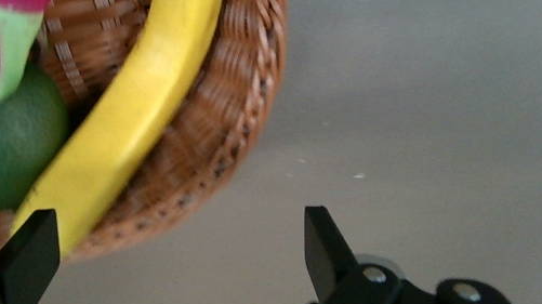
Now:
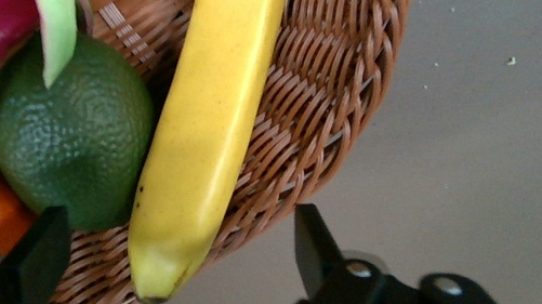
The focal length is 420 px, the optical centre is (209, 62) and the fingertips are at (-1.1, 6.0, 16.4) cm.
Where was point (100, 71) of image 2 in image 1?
[34, 101]
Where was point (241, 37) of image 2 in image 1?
[143, 105]
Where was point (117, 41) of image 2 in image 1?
[61, 70]
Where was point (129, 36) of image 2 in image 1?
[71, 70]
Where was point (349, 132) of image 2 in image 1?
[200, 195]
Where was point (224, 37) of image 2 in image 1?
[132, 101]
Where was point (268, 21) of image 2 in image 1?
[167, 99]
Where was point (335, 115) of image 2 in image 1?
[193, 180]
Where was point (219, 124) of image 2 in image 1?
[105, 162]
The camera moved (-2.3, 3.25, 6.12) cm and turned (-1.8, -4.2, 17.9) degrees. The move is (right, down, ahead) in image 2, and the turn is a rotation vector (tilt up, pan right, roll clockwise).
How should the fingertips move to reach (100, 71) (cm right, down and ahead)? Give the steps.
In image 1: (34, 101)
Lens distortion: small
Corrected for the turn = (34, 101) rotated by (1.8, 4.2, -17.9) degrees = (87, 133)
Disparity in y = 133 - 71 = 62 px
Pixels from centre = 133 - 62 = 71 px
Depth = (focal length * move down - pixels from centre * move ahead) / disparity = (420 * 3.25 - 71 * 6.12) / 62 = (1365 - 434.52) / 62 = 930.48 / 62 = 15.0 cm
Right of the camera = (x - centre x) * depth / focal length = (100 - 209) * 15.0 / 420 = -3.9 cm
Down from the camera = (y - centre y) * depth / focal length = (71 - 62) * 15.0 / 420 = 0.3 cm
Offset = (right, down, depth) - fingertips = (-3.9, 0.3, 15.0) - (-1.1, 6.0, 16.4) = (-2.8, -5.7, -1.4) cm
If I closed now, would that point be between the fingertips? no
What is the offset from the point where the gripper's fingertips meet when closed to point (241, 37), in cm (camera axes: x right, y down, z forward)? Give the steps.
In image 1: (143, 105)
Lens distortion: small
Corrected for the turn = (143, 105) rotated by (1.8, 4.2, -17.9) degrees = (188, 105)
Disparity in y = 105 - 37 = 68 px
Pixels from centre = 105 - 62 = 43 px
Depth = (focal length * move down - pixels from centre * move ahead) / disparity = (420 * 3.25 - 43 * 6.12) / 68 = (1365 - 263.16) / 68 = 1101.84 / 68 = 16.2 cm
Right of the camera = (x - centre x) * depth / focal length = (241 - 209) * 16.2 / 420 = 1.2 cm
Down from the camera = (y - centre y) * depth / focal length = (37 - 62) * 16.2 / 420 = -1.0 cm
Offset = (right, down, depth) - fingertips = (1.2, -1.0, 16.2) - (-1.1, 6.0, 16.4) = (2.3, -7.0, -0.2) cm
If I closed now, would that point be between the fingertips? no
